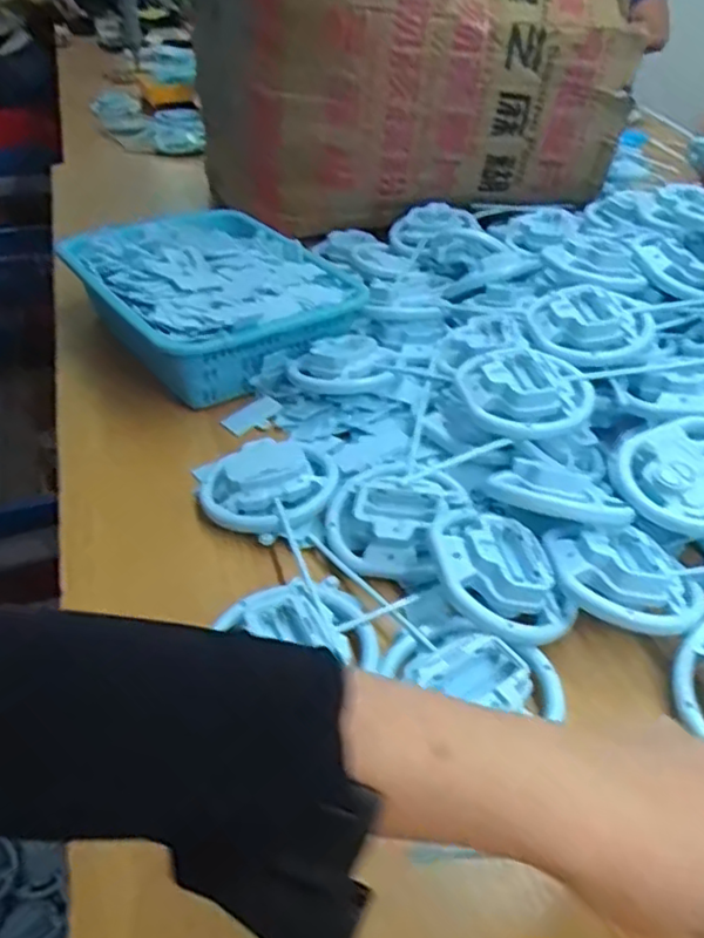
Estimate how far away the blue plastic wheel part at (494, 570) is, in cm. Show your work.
Opposite edges: (460, 509), (536, 647)
Physical size: about 10.1 cm
Apparent size = sqrt((536 - 460)^2 + (647 - 509)^2) = 158 px
Focal length: about 750 px
Distance = focal length * physical size / apparent size = 750 * 10.1 / 158 = 47.9 cm
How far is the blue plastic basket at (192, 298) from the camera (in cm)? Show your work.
Opposite edges: (171, 395), (357, 276)
Physical size: about 22.9 cm
Apparent size = sqrt((357 - 171)^2 + (395 - 276)^2) = 221 px
Distance = focal length * physical size / apparent size = 750 * 22.9 / 221 = 77.7 cm
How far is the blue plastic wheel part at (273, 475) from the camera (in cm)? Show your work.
Opposite edges: (196, 488), (336, 487)
Physical size: about 10.8 cm
Apparent size = sqrt((336 - 196)^2 + (488 - 487)^2) = 140 px
Distance = focal length * physical size / apparent size = 750 * 10.8 / 140 = 57.9 cm
